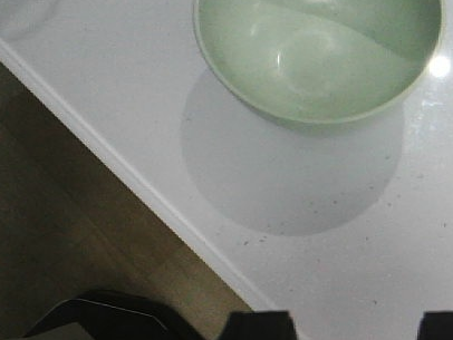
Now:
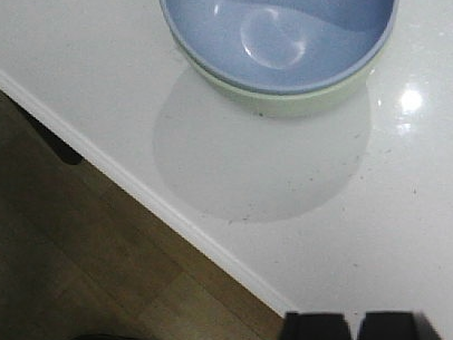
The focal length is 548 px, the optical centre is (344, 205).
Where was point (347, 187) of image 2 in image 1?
[372, 213]
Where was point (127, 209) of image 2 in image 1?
hidden
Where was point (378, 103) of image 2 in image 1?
[413, 122]
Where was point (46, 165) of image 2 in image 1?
hidden
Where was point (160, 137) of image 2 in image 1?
[180, 142]
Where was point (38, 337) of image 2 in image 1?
[49, 288]
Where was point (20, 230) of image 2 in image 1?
[36, 179]
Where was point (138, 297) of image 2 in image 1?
[150, 257]
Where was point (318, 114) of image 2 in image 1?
[348, 129]
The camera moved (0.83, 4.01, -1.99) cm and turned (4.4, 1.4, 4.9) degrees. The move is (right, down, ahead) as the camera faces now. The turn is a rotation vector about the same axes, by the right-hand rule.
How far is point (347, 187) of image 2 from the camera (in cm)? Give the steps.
In image 1: (372, 213)
Lens distortion: small
With the camera's turn undone = (372, 213) rotated by (-4.4, -1.4, -4.9) degrees = (361, 253)
Parallax in y = 253 - 187 = 66 px
Pixels from centre = 253 - 205 = 48 px
Depth = (focal length * move down - pixels from centre * move ahead) / parallax = (548 * 4.01 - 48 * (-1.99)) / 66 = (2197.48 - (-95.52)) / 66 = 2293 / 66 = 34.7 cm
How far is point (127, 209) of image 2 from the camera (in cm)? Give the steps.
In image 1: hidden, so can't triangulate
Estimated depth: about 120.4 cm
